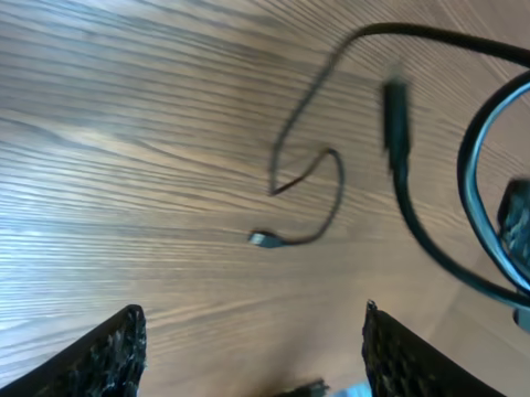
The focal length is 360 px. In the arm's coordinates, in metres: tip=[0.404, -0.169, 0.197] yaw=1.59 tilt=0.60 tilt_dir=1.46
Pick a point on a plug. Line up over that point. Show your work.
Plug: at (261, 236)
Spot straight below the gripper: (89, 121)
Gap right in the picture ≈ 0.140 m
Gap up in the picture ≈ -0.152 m
Picture right, in the arm's axes = (cos(yaw), sin(yaw)) = (cos(1.59), sin(1.59)) = (-0.019, 1.000)
Picture up, in the arm's axes = (-sin(yaw), cos(yaw)) = (-1.000, -0.019)
Move = gap right × picture right + gap up × picture up = 0.140 × (-0.019, 1.000) + (-0.152) × (-1.000, -0.019) = (0.149, 0.143) m
Target = tip + move = (0.404, -0.169) + (0.149, 0.143) = (0.553, -0.026) m
Distance to move = √(0.149² + 0.143²) = 0.207 m
Lined up to begin with (within 0.02 m)? 0.207 ≥ 0.02, so no
